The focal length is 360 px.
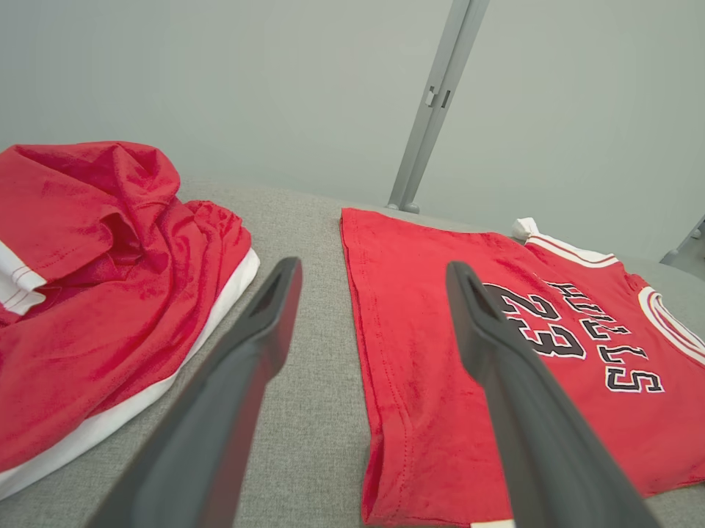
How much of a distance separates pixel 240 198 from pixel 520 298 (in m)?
0.321

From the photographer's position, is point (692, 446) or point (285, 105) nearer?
point (692, 446)

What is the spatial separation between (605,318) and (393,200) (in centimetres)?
50.9

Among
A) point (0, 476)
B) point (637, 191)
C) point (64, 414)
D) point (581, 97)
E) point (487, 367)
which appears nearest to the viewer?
point (487, 367)

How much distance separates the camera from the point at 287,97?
639 mm

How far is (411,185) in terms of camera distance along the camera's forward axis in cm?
79.2

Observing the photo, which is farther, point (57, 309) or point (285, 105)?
point (285, 105)

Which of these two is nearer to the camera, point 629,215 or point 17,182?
point 17,182

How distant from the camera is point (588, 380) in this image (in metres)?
0.287

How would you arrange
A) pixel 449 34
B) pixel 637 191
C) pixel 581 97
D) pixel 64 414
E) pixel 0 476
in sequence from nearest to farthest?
pixel 0 476, pixel 64 414, pixel 449 34, pixel 581 97, pixel 637 191

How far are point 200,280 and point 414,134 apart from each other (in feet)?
1.935

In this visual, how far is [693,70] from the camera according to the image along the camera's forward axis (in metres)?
0.720

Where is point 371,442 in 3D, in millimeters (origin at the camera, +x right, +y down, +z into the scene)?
(11, 103, 208)

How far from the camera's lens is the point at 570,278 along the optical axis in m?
0.422

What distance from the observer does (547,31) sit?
64.3 cm

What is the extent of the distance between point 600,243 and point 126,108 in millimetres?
1176

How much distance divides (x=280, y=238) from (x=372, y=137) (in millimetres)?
437

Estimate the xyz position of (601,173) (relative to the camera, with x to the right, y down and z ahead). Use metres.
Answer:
(0.611, -0.222, 0.851)

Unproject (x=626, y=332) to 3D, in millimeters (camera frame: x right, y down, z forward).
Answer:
(277, 70, 354)

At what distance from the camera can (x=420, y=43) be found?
620mm

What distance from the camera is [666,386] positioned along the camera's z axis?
30.6cm

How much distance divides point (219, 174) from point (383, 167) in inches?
13.08

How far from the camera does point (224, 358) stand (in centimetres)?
7.3
